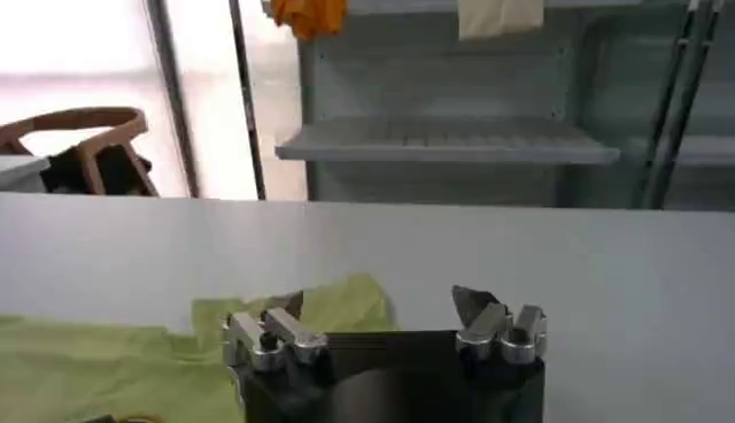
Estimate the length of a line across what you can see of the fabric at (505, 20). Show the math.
Physical size ≈ 18.7 cm
Opposite edges: (459, 20), (542, 20)
Size in the image = 542 − 459 = 83 px
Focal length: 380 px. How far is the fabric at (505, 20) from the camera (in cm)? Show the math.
Distance from the camera = focal length × physical size ÷ size in the image = 380 × 18.7 ÷ 83 = 85.6 cm
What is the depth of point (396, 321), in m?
0.295
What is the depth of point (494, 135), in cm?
111.3
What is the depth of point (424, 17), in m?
1.220
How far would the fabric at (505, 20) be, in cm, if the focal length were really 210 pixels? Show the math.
Distance from the camera = focal length × physical size ÷ size in the image = 210 × 18.7 ÷ 83 = 47.3 cm
